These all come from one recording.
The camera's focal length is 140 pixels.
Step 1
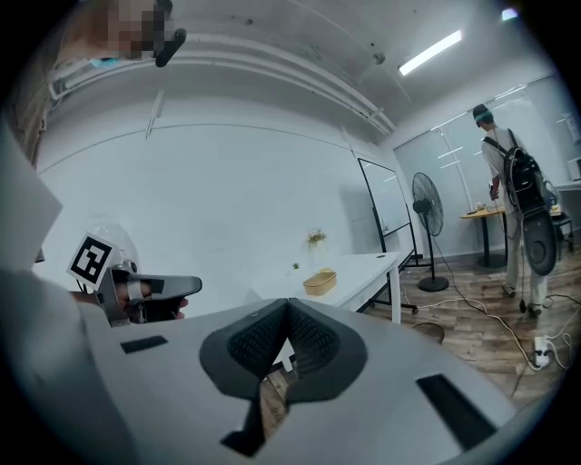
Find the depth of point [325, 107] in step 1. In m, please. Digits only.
1.96
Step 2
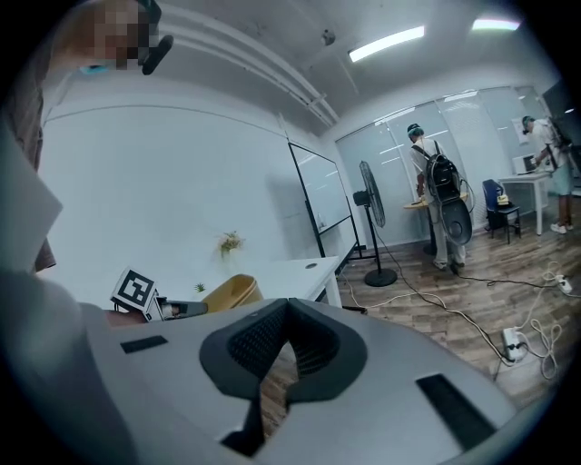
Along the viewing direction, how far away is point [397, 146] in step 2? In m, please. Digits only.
1.91
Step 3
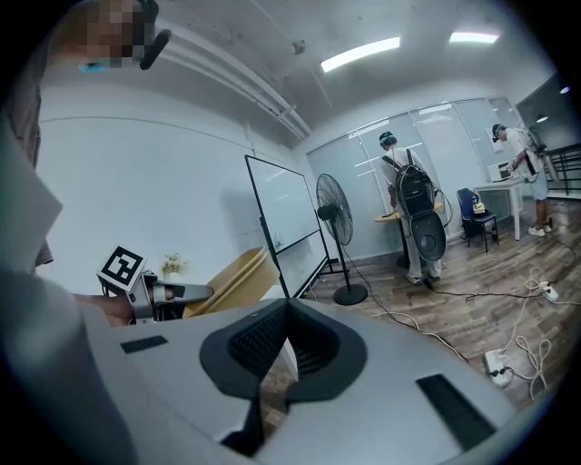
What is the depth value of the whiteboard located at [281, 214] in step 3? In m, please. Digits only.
1.35
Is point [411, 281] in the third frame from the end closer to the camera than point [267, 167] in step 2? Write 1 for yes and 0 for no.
0
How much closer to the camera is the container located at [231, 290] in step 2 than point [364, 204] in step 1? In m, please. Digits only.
1.42
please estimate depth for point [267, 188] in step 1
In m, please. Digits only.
1.10
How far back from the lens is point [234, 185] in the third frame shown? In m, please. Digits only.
1.31
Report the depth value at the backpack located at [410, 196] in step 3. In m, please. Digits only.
1.02
